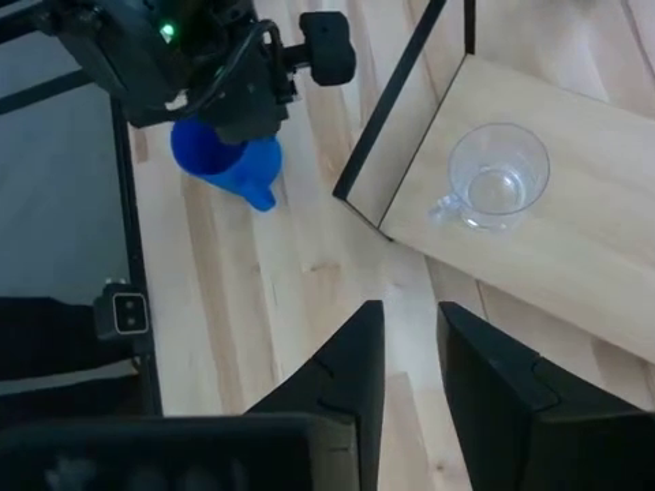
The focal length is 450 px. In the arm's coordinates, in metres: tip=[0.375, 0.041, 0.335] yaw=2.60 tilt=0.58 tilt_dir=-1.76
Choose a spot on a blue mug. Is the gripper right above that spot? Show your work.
Blue mug: at (239, 168)
Spot straight below the gripper: (467, 324)
Gap right in the picture ≈ -0.202 m
Gap up in the picture ≈ 0.141 m
Picture right, in the arm's axes = (cos(yaw), sin(yaw)) = (cos(2.60), sin(2.60)) = (-0.857, 0.516)
Picture up, in the arm's axes = (-sin(yaw), cos(yaw)) = (-0.516, -0.857)
Move = gap right × picture right + gap up × picture up = -0.202 × (-0.857, 0.516) + 0.141 × (-0.516, -0.857) = (0.100, -0.225) m
Goal = tip + move = (0.375, 0.041) + (0.100, -0.225) = (0.475, -0.184) m
Distance to move = √(0.100² + (-0.225)²) = 0.246 m
Lined up (within 0.02 m)? 0.246 ≥ 0.02, so no
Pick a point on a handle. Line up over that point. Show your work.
Handle: at (445, 210)
Spot straight below the gripper: (467, 324)
Gap right in the picture ≈ -0.016 m
Gap up in the picture ≈ 0.105 m
Picture right, in the arm's axes = (cos(yaw), sin(yaw)) = (cos(2.60), sin(2.60)) = (-0.857, 0.516)
Picture up, in the arm's axes = (-sin(yaw), cos(yaw)) = (-0.516, -0.857)
Move = gap right × picture right + gap up × picture up = -0.016 × (-0.857, 0.516) + 0.105 × (-0.516, -0.857) = (-0.040, -0.098) m
Goal = tip + move = (0.375, 0.041) + (-0.040, -0.098) = (0.335, -0.057) m
Distance to move = √((-0.040)² + (-0.098)²) = 0.106 m
Lined up to begin with (within 0.02 m)? 0.106 ≥ 0.02, so no
